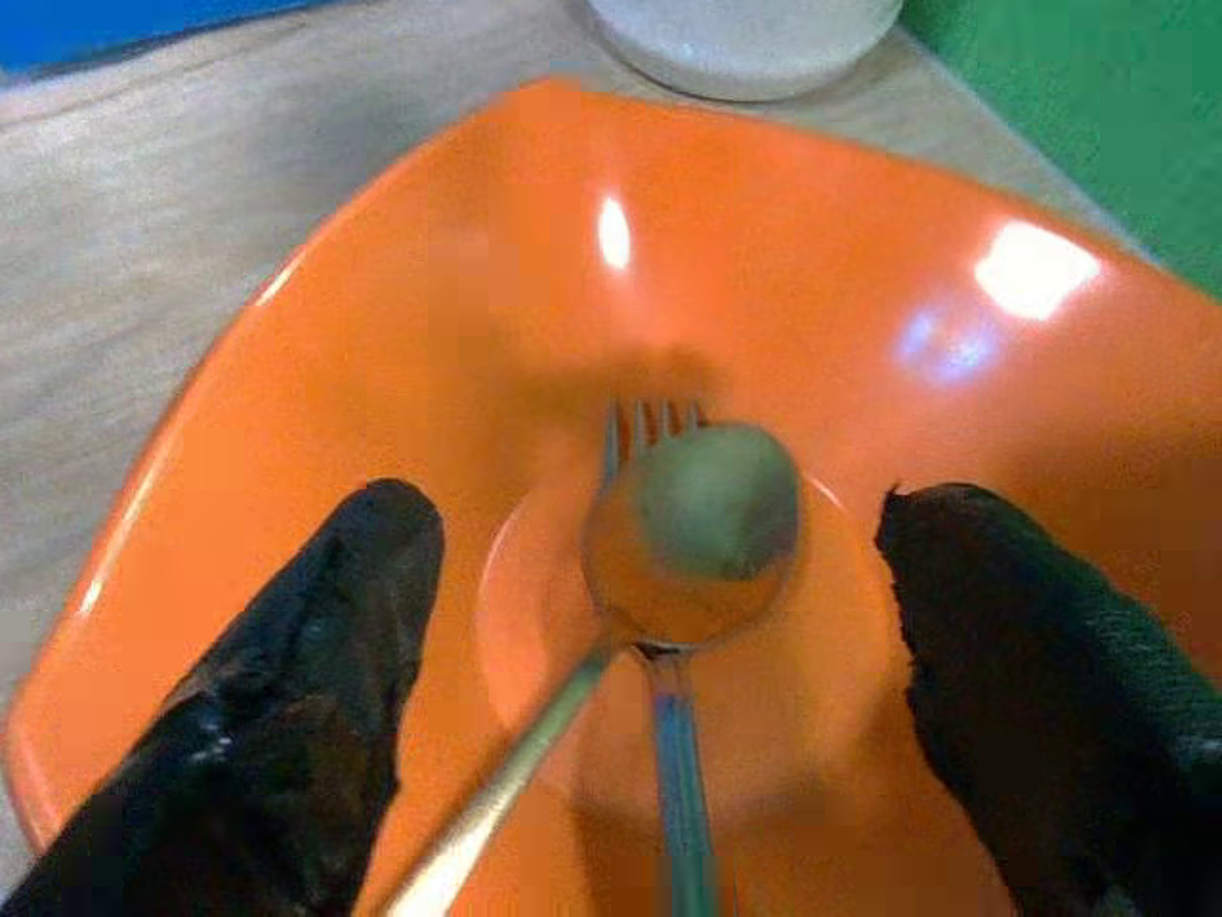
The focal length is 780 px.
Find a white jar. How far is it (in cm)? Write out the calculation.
Location: (718, 48)
Edges: (617, 50), (867, 50)
Span in pixels = 867 - 617 = 250 px
Real span ≈ 7.9 cm
Distance = focal length · real span / span in pixels = 780 · 7.9 / 250 = 24.6 cm
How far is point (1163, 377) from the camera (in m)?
0.143
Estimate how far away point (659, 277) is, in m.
0.172
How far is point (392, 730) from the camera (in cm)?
8.0
